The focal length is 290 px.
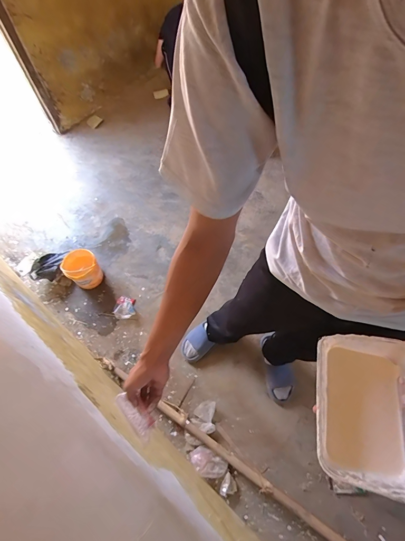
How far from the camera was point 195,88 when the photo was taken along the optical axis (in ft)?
0.84

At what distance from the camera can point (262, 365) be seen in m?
1.28

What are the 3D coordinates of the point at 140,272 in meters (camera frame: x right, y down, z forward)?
(-0.316, 0.009, 1.500)

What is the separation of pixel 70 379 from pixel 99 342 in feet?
2.12

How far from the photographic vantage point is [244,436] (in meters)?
1.18

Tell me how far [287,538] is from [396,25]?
1.39 metres

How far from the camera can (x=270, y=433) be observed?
1.17m

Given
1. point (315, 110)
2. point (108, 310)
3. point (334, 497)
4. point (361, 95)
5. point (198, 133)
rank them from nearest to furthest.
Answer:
point (361, 95) → point (315, 110) → point (198, 133) → point (334, 497) → point (108, 310)

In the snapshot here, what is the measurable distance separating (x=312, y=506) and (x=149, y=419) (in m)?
0.87

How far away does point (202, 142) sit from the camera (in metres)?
0.29

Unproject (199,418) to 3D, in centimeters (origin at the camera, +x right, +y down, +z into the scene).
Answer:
(-1.4, 60.1, 119.6)

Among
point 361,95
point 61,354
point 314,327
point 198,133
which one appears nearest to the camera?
point 361,95

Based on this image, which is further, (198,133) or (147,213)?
(147,213)

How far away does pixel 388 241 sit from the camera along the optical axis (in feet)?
1.20

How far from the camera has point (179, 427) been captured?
119.2 centimetres

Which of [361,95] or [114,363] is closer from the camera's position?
[361,95]

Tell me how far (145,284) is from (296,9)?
1349mm

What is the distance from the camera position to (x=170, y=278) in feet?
1.57

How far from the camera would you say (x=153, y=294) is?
145.0 cm

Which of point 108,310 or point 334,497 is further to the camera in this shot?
point 108,310

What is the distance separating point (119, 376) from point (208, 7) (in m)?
1.31

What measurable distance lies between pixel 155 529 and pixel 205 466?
0.74 metres

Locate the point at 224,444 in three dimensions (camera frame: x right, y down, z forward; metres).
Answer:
(0.088, 0.685, 1.162)
